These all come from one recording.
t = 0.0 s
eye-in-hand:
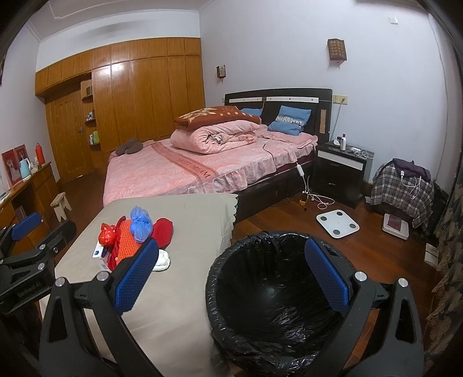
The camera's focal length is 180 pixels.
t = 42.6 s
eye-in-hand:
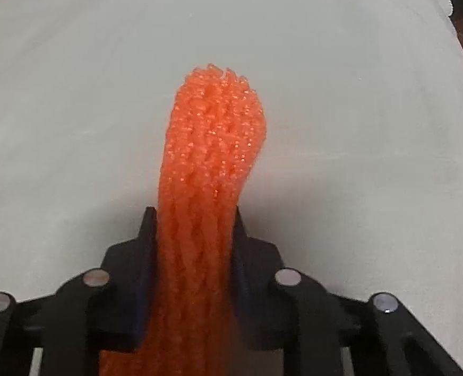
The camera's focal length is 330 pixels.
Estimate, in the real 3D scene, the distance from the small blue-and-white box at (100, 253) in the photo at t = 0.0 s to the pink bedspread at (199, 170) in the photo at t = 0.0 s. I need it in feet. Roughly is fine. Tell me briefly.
The distance is about 3 feet.
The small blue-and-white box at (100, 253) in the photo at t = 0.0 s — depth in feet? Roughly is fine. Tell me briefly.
1 foot, roughly.
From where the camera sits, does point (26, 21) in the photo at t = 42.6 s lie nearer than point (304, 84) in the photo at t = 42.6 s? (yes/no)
No
